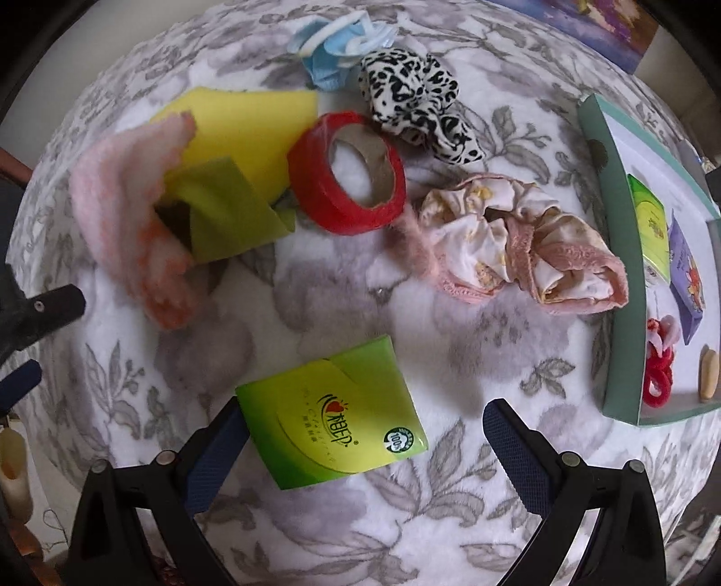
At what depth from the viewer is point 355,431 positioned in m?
0.09

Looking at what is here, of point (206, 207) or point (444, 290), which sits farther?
point (444, 290)

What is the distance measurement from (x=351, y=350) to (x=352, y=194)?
0.08 m

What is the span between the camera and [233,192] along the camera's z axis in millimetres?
75

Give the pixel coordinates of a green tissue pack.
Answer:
[649, 228]

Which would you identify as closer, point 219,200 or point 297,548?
point 219,200

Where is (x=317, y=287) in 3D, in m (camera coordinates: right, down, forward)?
(-0.021, -0.014, 0.122)

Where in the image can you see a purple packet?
(687,280)

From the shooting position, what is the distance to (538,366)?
0.385ft

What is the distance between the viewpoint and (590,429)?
11.3 cm

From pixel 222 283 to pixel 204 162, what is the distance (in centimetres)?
6.9

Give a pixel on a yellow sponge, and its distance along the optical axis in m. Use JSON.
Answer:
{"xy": [244, 122], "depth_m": 0.092}

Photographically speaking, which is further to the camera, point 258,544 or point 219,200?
point 258,544

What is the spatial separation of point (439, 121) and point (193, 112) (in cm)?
12.0

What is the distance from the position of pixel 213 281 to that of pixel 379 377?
0.310 feet

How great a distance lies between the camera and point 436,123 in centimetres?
8.0

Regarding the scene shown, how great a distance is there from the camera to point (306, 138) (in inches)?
3.30

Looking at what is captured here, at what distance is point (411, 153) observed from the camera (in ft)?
0.42

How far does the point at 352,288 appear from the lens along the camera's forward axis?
12.2 cm

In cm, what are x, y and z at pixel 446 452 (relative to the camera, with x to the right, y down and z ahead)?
(3.8, 6.3, 11.5)

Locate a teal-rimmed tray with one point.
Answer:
[626, 293]
